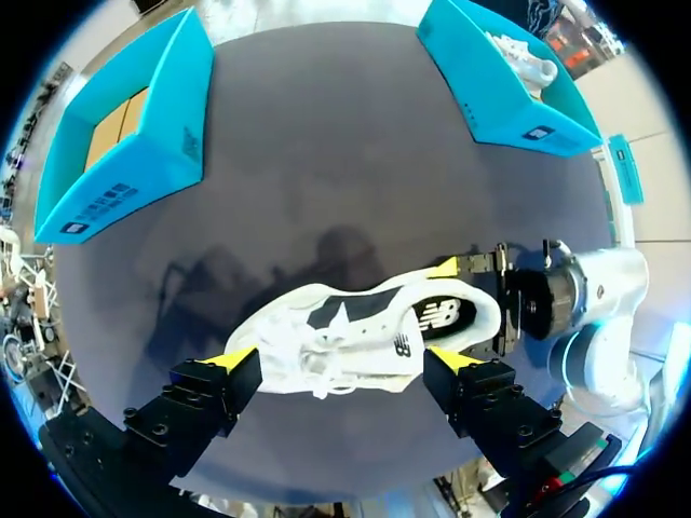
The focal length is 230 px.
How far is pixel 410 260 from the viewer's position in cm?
27.7

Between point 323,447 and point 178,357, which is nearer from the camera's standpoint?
point 178,357

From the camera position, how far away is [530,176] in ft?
0.975

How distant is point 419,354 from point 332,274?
14.1 cm

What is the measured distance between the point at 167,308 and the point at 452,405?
1.120 feet

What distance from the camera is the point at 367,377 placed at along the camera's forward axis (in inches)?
6.92

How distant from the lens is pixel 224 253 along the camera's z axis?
0.839ft

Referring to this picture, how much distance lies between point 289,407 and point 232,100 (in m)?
0.455

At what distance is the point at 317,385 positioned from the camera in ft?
0.584

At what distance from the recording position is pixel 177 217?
0.247 m

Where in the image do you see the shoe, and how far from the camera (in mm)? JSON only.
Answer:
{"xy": [362, 334], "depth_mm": 179}

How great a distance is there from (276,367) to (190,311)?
157mm

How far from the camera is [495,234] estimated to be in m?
0.289

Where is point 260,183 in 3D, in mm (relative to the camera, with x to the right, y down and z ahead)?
(-103, -100, 258)

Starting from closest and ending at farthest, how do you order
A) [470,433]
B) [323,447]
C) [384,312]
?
[470,433] → [384,312] → [323,447]

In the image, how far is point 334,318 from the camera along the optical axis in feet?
0.663

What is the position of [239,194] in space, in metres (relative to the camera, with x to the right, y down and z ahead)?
(-0.131, -0.087, 0.256)

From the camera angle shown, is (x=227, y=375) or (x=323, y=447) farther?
(x=323, y=447)
